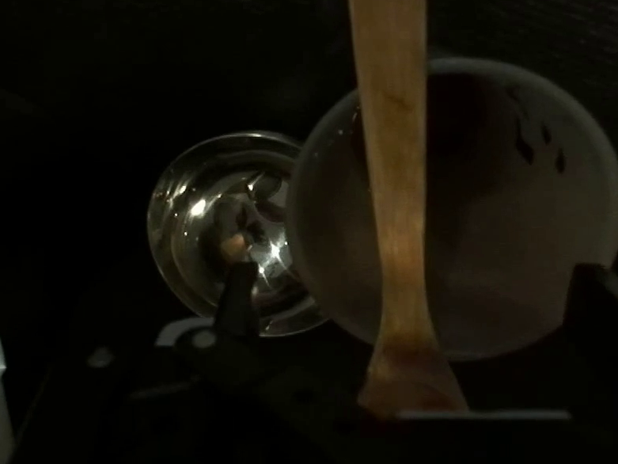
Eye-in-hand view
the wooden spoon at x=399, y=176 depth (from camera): 16.0 cm
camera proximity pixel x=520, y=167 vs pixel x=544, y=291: pixel x=544, y=291
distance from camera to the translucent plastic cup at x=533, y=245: 20.8 cm
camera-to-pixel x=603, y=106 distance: 31.8 cm
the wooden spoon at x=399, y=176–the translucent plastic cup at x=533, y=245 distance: 7.5 cm
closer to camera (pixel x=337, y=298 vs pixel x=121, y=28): pixel x=337, y=298
